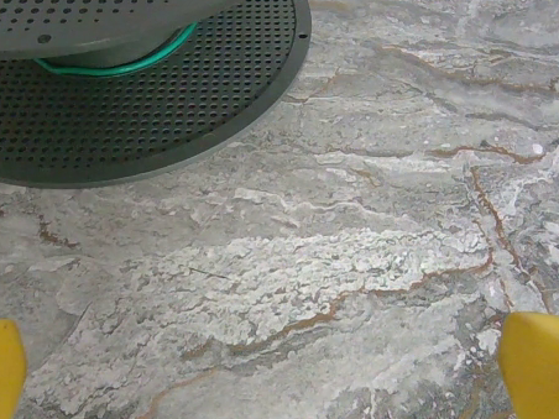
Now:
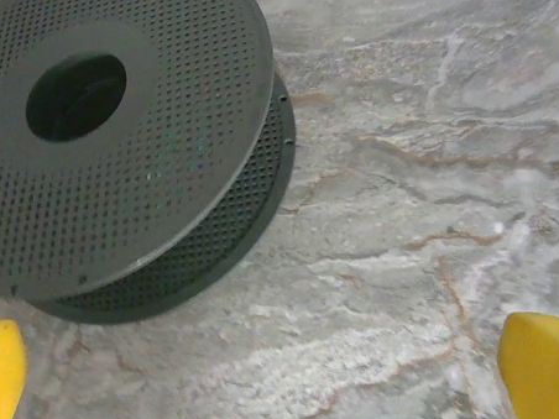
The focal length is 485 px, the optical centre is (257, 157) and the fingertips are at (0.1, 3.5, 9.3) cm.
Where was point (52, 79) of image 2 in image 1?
out of view
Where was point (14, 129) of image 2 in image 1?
out of view
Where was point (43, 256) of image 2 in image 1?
out of view
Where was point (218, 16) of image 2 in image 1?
out of view
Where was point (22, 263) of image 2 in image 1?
out of view
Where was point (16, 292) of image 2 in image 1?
out of view
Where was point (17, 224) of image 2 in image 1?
out of view
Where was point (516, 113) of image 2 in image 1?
[551, 52]
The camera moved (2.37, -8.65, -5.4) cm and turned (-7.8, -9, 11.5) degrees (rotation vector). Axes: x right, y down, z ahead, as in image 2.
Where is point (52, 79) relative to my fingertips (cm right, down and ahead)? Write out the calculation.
Same point in image 1: out of view, so can't triangulate
Estimated depth ~ 25.3 cm
Right of the camera = (x - centre x) * depth / focal length = (52 - 257) * 25.3 / 485 = -10.7 cm
Down from the camera = (y - centre y) * depth / focal length = (79 - 157) * 25.3 / 485 = -4.1 cm
From the fingertips = (right, down, depth) - fingertips = (-10.7, -4.1, 25.3) - (0.1, 3.5, 9.3) = (-10.8, -7.6, 16.0) cm
Would closing now pinch that exact spot? no
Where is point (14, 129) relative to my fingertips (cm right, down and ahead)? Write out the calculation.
Same point in image 1: out of view, so can't triangulate
Estimated depth ~ 23.3 cm
Right of the camera = (x - centre x) * depth / focal length = (14 - 257) * 23.3 / 485 = -11.7 cm
Down from the camera = (y - centre y) * depth / focal length = (129 - 157) * 23.3 / 485 = -1.3 cm
From the fingertips = (right, down, depth) - fingertips = (-11.7, -1.3, 23.3) - (0.1, 3.5, 9.3) = (-11.8, -4.8, 14.0) cm
Would closing now pinch that exact spot? no
